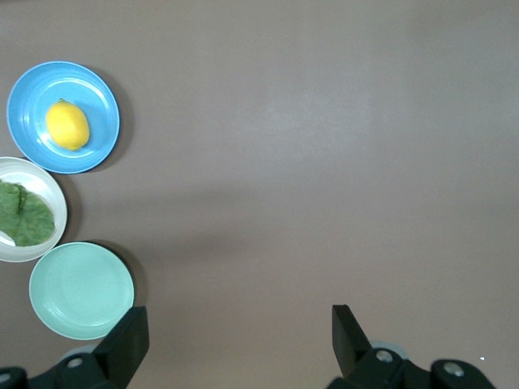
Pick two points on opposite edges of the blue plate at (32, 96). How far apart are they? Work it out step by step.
True size ~ 19.9 cm
Edge pixels: (63, 61), (63, 173)
Apparent size = 173 - 61 = 112 px
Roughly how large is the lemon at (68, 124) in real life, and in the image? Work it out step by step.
True size ~ 7.0 cm
Edge pixels: (53, 140), (82, 111)
Apparent size = sqrt((82 - 53)**2 + (140 - 111)**2) = 41 px
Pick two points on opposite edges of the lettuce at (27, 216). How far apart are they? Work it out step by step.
True size ~ 10.8 cm
Edge pixels: (27, 190), (27, 245)
Apparent size = 245 - 190 = 55 px
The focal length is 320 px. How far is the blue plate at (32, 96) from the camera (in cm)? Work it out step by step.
Distance = focal length * true size / apparent size = 320 * 19.9 / 112 = 56.9 cm
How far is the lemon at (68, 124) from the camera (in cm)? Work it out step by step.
Distance = focal length * true size / apparent size = 320 * 7.0 / 41 = 54.6 cm
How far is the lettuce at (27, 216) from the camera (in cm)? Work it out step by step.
Distance = focal length * true size / apparent size = 320 * 10.8 / 55 = 62.8 cm
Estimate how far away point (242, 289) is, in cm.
63.6
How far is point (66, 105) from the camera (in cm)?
53.1
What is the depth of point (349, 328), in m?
0.125
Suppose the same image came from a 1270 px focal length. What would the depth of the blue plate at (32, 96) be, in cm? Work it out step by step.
Distance = focal length * true size / apparent size = 1270 * 19.9 / 112 = 225.7 cm
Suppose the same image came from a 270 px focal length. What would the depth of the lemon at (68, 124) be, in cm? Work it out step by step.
Distance = focal length * true size / apparent size = 270 * 7.0 / 41 = 46.1 cm
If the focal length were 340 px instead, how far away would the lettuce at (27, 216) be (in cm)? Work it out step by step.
Distance = focal length * true size / apparent size = 340 * 10.8 / 55 = 66.8 cm
